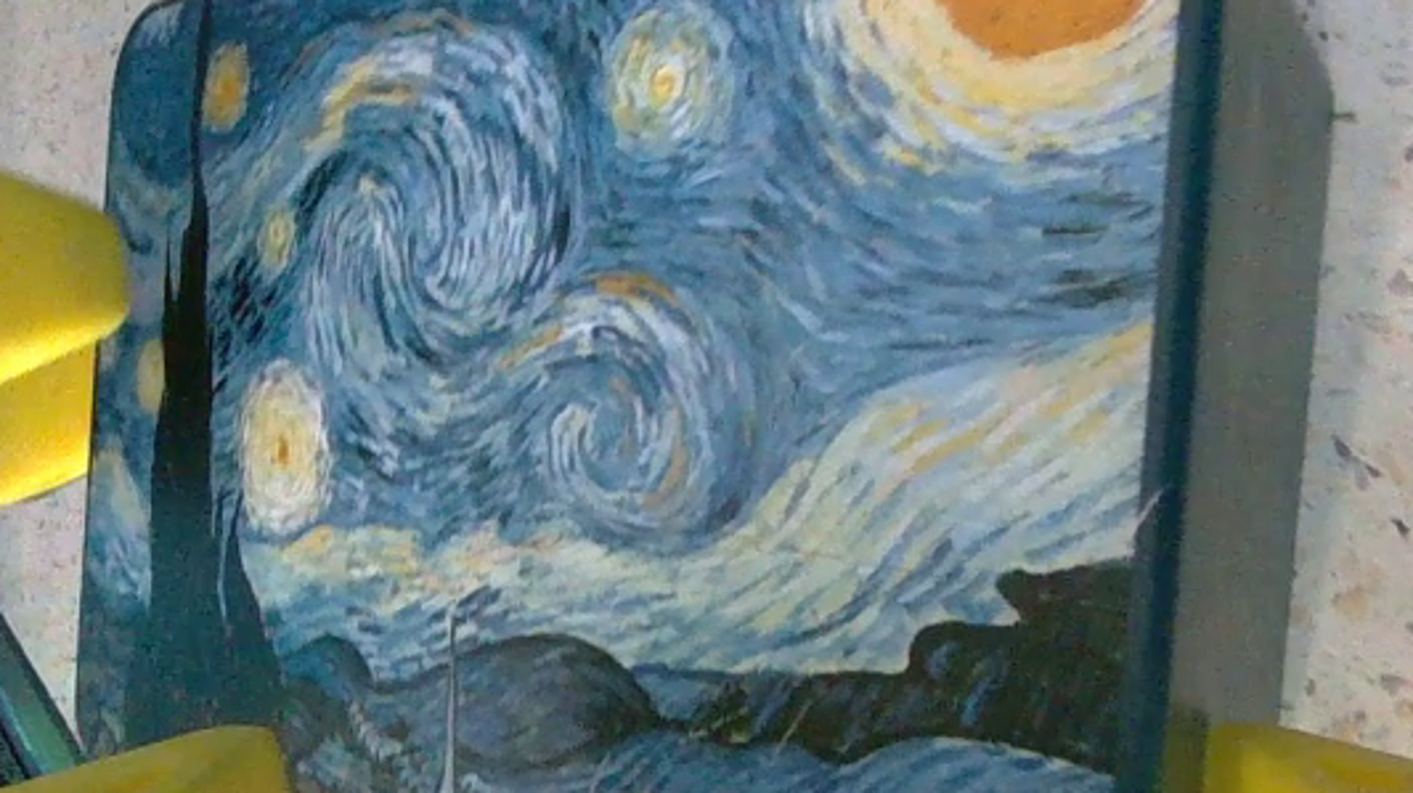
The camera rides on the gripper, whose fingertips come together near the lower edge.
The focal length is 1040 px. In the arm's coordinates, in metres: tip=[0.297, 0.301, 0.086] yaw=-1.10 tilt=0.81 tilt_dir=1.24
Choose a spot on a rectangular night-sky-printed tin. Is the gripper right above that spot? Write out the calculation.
Rectangular night-sky-printed tin: pixel (626, 407)
Going straight down, the gripper lands at: (732, 778)
Gap right in the image ≈ -0.011 m
Gap up in the image ≈ 0.034 m
Image right, in the arm's axes = (cos(yaw), sin(yaw)) = (cos(-1.10), sin(-1.10)) = (0.454, -0.891)
Image up, in the arm's axes = (-sin(yaw), cos(yaw)) = (0.891, 0.454)
Move = gap right * image right + gap up * image up = -0.011 * (0.454, -0.891) + 0.034 * (0.891, 0.454) = (0.025, 0.025) m
Target = tip + move = (0.297, 0.301) + (0.025, 0.025) = (0.322, 0.326) m
Length of the move = sqrt(0.025^2 + 0.025^2) = 0.035 m
Lined up (within 0.02 m)? 0.035 >= 0.02, so no
